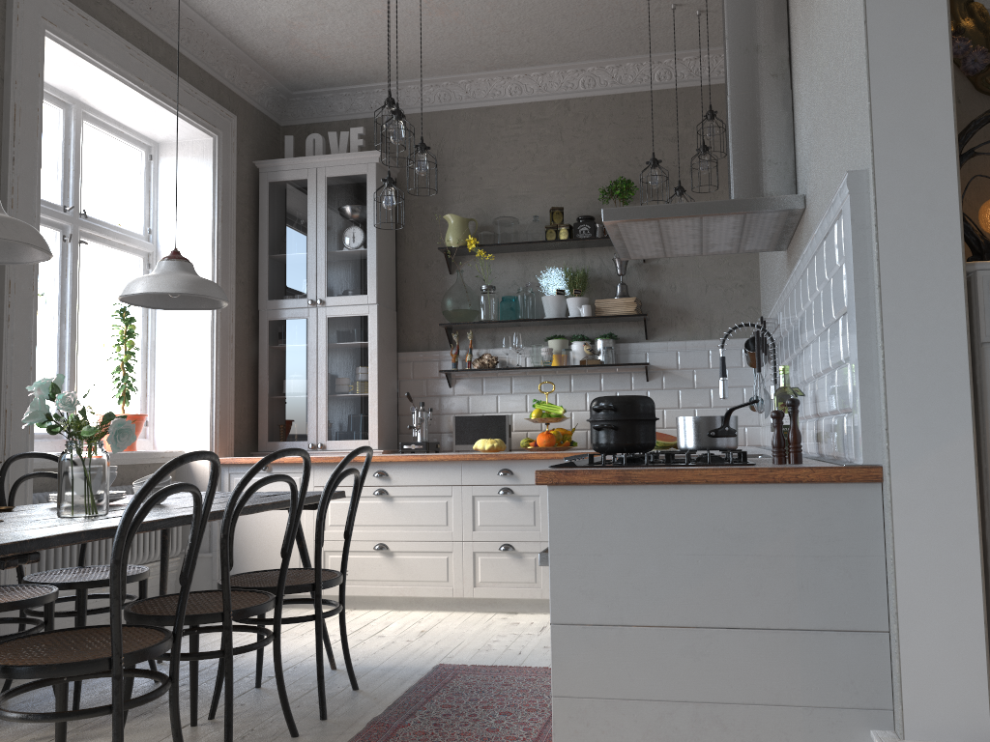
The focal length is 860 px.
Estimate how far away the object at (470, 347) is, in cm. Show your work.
Opposite edges: (470, 329), (468, 369)
Physical size ≈ 25.4 cm
Size in the image = √((470 − 468)² + (369 − 329)²) = 40 px
Distance = focal length × physical size ÷ size in the image = 860 × 25.4 ÷ 40 = 546.1 cm
